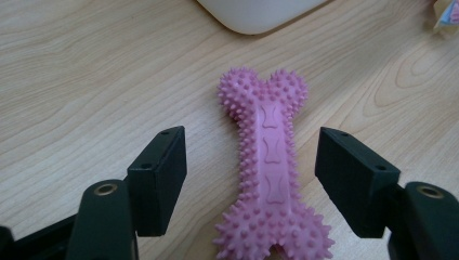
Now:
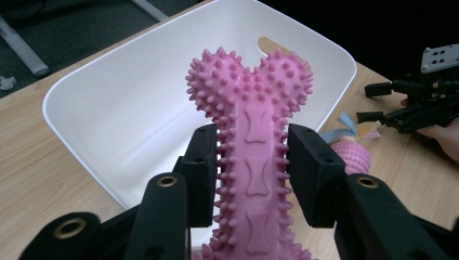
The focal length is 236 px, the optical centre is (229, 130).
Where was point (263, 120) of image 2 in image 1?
moved
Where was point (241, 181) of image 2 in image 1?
moved
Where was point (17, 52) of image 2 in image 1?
out of view
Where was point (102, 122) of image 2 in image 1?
out of view
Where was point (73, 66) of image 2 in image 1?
out of view
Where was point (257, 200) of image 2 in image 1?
moved
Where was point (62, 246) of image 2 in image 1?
on the gripper
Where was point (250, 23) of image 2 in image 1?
out of view
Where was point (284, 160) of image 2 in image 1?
on the gripper
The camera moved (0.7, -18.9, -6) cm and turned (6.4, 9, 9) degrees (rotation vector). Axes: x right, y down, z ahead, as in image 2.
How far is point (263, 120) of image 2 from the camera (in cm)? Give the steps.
In image 1: it moved, so can't triangulate
Depth by eye ≈ 8.8 cm
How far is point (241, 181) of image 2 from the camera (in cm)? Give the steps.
In image 1: it moved, so can't triangulate
Depth by eye ≈ 8.0 cm
